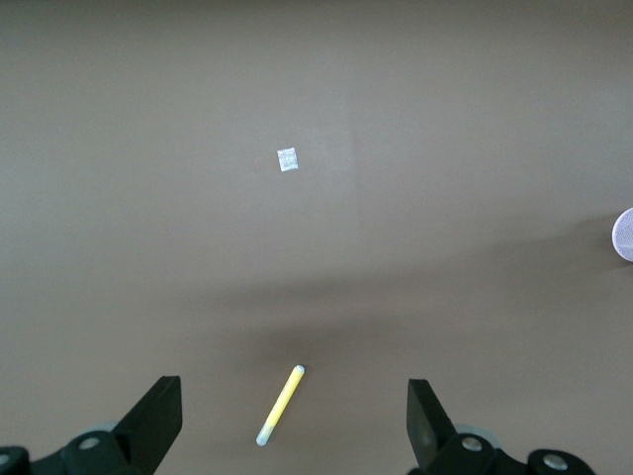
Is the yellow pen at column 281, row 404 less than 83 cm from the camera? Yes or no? yes
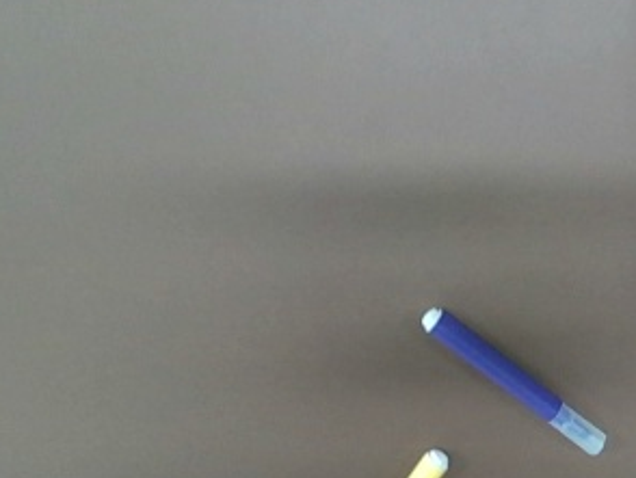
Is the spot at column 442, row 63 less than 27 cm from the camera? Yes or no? no
